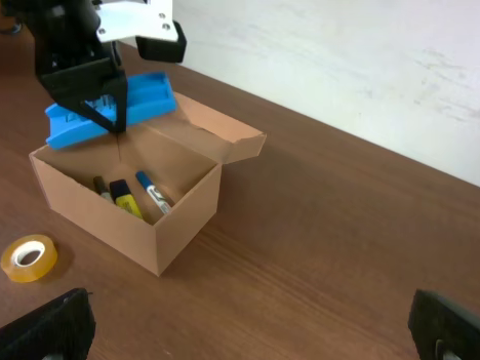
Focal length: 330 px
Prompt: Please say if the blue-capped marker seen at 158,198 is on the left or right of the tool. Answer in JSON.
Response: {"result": "left"}

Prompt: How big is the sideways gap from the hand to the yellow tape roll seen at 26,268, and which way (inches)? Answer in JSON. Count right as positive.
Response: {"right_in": -10.5}

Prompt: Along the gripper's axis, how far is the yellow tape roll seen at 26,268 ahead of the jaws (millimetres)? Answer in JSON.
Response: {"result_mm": 233}

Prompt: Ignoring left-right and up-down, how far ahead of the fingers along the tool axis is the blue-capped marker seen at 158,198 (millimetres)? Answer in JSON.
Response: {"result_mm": 365}

